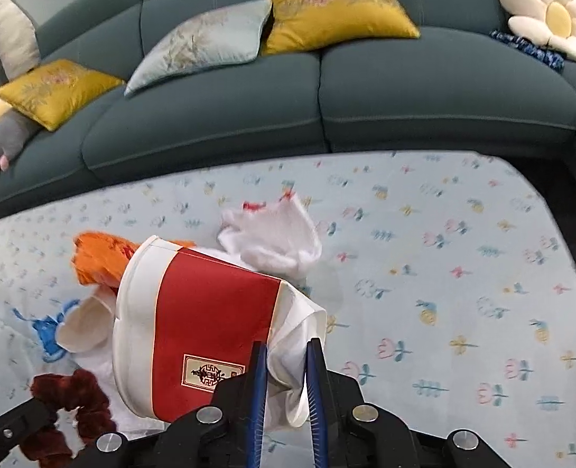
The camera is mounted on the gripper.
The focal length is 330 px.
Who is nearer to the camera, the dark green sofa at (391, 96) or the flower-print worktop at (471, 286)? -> flower-print worktop
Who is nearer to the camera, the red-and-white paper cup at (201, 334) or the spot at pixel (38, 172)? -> red-and-white paper cup at (201, 334)
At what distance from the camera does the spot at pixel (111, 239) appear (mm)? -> 215
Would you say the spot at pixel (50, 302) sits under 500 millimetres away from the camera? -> Yes.
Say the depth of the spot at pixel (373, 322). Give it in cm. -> 22.4
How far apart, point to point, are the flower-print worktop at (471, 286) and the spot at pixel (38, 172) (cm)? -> 119.3
